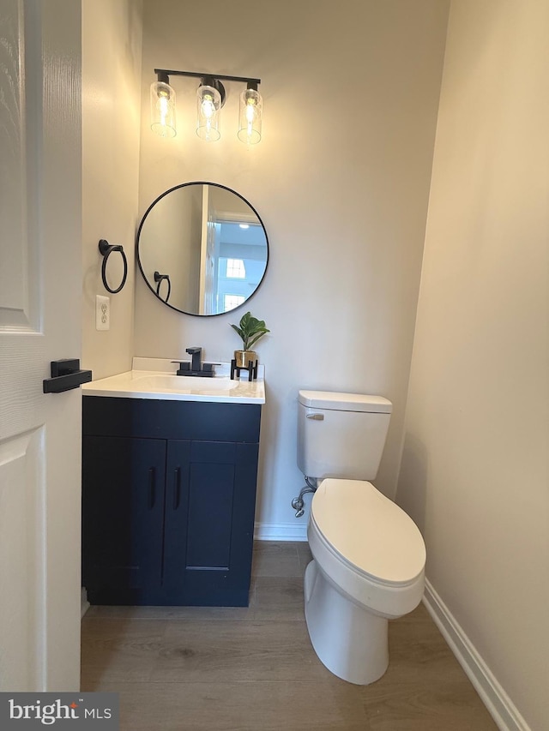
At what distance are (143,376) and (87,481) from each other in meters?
0.49

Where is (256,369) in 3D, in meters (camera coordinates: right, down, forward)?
(-0.09, 0.02, 1.53)

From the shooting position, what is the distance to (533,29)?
100 centimetres

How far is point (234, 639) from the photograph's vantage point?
3.71ft

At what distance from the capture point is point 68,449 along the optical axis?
731 mm

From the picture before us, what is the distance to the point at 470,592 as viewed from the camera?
1.12m

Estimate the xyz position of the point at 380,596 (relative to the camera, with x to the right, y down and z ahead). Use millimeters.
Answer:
(293, 642, 869)

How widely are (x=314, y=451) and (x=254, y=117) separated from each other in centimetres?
148

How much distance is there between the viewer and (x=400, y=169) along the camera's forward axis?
1.51 m

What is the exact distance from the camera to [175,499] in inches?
45.8

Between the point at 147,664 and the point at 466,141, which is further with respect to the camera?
the point at 466,141

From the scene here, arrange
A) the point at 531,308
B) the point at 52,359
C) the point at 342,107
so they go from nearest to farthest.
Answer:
the point at 52,359 → the point at 531,308 → the point at 342,107

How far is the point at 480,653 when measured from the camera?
41.4 inches

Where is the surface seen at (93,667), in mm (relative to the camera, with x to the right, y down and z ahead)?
(-583, 970, 1008)

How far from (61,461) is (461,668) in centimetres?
147

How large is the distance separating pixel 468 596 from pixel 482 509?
1.10 ft

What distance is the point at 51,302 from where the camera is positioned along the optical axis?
2.11ft

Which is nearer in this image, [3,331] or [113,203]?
[3,331]

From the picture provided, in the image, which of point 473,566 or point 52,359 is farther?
point 473,566

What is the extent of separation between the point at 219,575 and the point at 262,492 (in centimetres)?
50

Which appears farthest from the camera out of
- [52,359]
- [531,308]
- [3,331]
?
[531,308]

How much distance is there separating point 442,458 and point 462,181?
3.83ft

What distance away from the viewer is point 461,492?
3.95 feet
